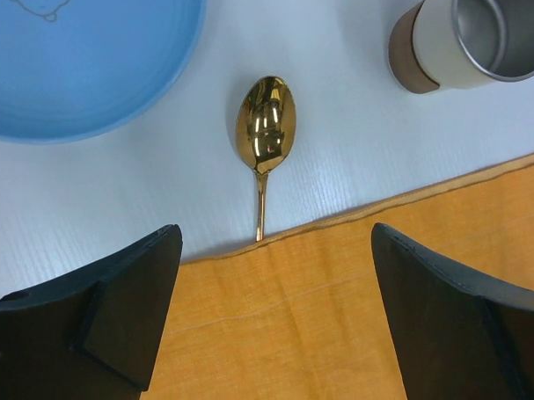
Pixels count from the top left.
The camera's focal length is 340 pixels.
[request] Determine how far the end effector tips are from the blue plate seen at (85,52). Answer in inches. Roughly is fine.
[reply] 7 inches
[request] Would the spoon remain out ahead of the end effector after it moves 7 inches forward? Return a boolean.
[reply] False
